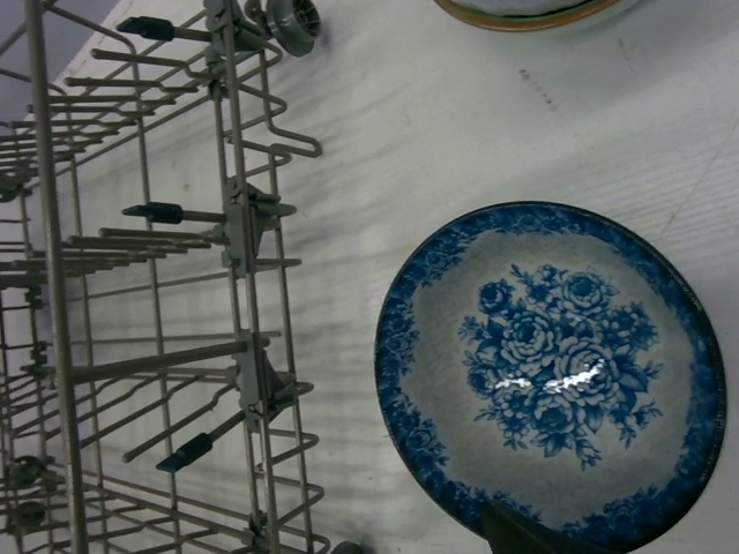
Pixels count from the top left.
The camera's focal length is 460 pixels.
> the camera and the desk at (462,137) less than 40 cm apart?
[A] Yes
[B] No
[A] Yes
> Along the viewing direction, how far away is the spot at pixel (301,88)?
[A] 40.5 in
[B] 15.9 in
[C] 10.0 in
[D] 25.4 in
[C] 10.0 in
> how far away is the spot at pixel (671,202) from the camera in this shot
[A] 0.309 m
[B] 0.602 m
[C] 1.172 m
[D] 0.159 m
[D] 0.159 m
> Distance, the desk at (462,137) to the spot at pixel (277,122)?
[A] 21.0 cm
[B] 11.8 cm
[B] 11.8 cm
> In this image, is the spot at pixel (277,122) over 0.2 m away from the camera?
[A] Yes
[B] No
[A] Yes
